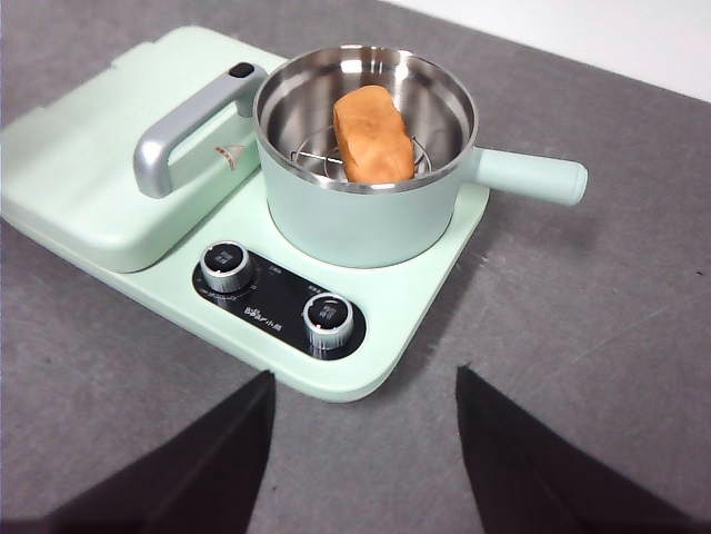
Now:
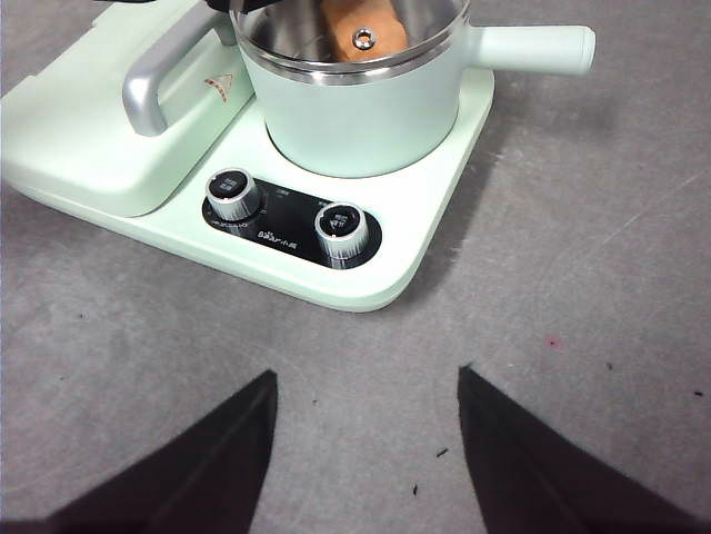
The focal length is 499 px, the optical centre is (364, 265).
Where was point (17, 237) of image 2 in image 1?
out of view
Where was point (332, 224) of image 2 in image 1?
[320, 315]
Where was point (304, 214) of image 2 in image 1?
[294, 297]
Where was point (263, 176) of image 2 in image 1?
[258, 249]
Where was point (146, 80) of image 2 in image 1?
[159, 145]
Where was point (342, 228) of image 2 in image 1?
[329, 321]
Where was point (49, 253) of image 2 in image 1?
[26, 287]
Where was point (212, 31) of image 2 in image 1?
[232, 104]
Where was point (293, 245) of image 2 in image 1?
[278, 327]
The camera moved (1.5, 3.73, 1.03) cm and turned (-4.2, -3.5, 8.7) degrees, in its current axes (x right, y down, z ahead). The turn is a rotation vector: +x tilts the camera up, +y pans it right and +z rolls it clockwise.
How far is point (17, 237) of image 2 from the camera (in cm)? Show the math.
Same point in image 1: out of view, so can't triangulate
Depth ≈ 43.5 cm
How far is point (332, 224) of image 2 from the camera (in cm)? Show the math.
Same point in image 1: (320, 315)
Lens distortion: small
Without the rotation = (320, 315) rotated by (4.2, 3.5, -8.7) degrees = (356, 282)
Shift in y = 282 − 224 = 58 px
Pixels from centre = 282 − 265 = 17 px
Depth = (focal length × move down − pixels from centre × move ahead) / shift = (499 × 3.73 − 17 × 1.03) / 58 = (1861.27 − 17.51) / 58 = 1843.76 / 58 = 31.8 cm
